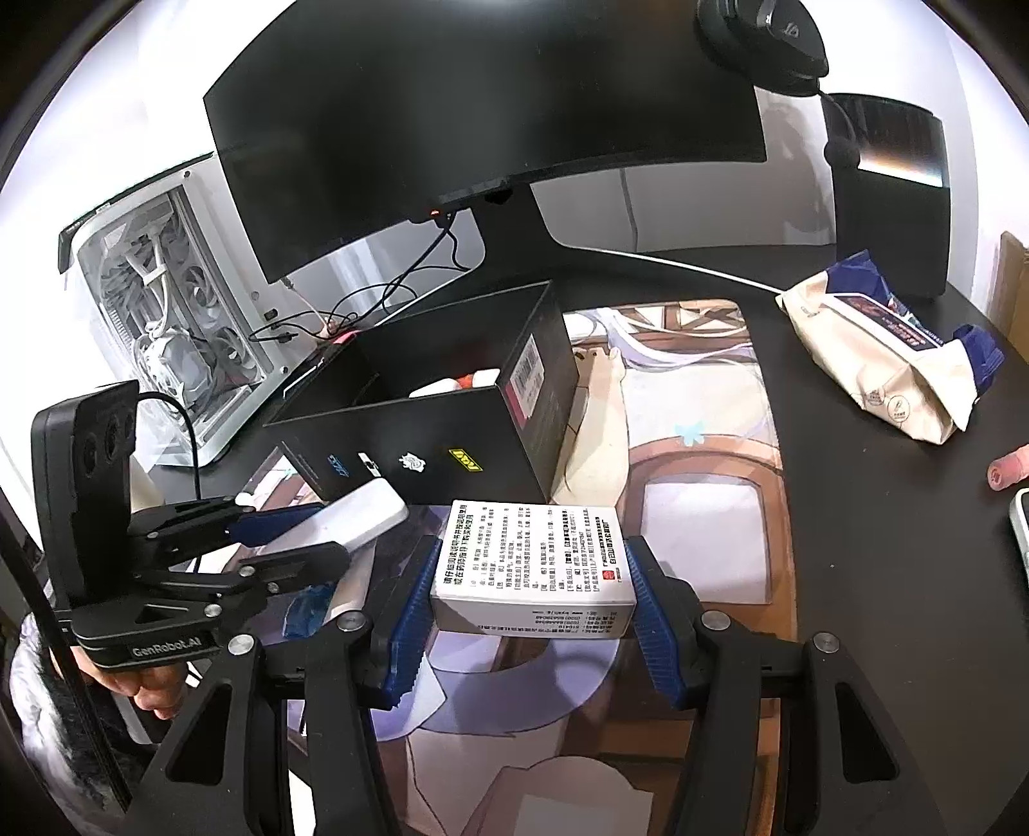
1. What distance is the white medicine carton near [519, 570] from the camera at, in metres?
0.103 m
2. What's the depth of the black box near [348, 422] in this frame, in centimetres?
18.6 cm
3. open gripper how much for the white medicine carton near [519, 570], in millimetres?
53 mm
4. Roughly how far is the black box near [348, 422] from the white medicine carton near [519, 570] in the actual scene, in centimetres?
13.1 cm
